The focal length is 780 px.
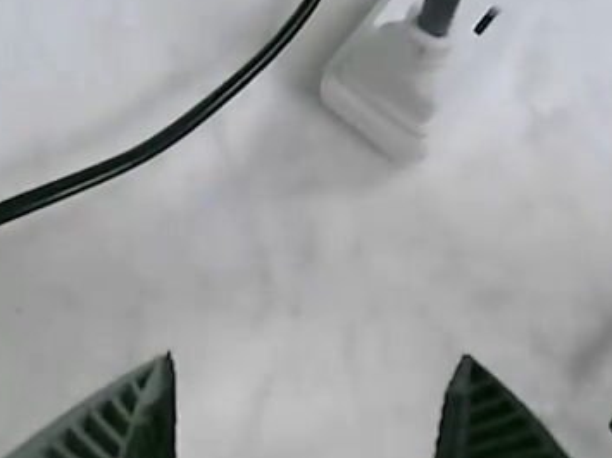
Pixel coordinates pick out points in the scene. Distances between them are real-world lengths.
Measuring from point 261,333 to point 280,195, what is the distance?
3.2cm

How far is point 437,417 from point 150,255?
0.237 ft

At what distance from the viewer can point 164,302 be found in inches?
6.72

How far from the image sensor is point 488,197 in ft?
0.608

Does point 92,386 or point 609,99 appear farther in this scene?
point 609,99

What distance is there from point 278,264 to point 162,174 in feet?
0.110

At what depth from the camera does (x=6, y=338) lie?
165 mm

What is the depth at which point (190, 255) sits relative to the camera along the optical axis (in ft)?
0.570

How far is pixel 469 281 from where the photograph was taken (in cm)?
18.1

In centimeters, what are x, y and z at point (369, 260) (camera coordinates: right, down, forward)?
(1.4, 0.7, 17.9)

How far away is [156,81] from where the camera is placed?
0.593 feet

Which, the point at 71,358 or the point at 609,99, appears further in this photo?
the point at 609,99

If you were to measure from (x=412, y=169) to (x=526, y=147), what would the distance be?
27mm

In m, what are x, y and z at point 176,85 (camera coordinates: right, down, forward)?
(-0.030, -0.034, 0.181)

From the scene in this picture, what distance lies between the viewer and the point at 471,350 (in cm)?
17.8

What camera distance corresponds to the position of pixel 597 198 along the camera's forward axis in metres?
0.188

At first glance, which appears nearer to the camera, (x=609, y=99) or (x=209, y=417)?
(x=209, y=417)

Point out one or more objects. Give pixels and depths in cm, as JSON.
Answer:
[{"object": "white block", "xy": [388, 99], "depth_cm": 16.3}]
